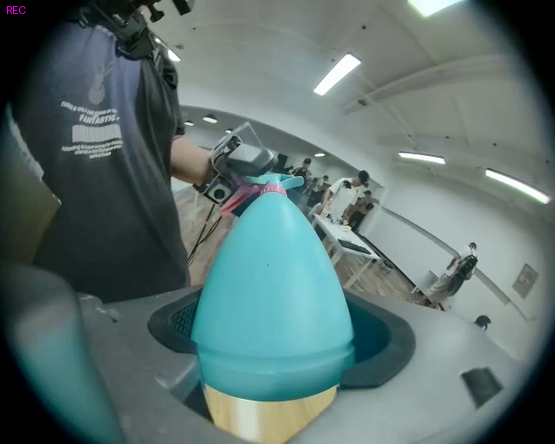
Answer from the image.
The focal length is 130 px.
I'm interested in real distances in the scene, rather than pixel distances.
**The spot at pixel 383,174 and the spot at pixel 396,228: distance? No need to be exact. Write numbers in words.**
Two hundred seven centimetres.

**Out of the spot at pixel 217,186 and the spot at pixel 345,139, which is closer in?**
The spot at pixel 217,186.

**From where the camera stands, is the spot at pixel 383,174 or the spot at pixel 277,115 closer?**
The spot at pixel 277,115.

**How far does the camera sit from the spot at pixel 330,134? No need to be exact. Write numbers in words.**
Three hundred forty-five centimetres.

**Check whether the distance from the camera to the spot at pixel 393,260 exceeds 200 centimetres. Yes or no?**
Yes.

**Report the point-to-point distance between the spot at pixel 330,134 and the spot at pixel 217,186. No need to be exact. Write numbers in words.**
Four hundred fifty-two centimetres.

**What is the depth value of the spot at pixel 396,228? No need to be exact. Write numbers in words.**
Three hundred seventy centimetres.

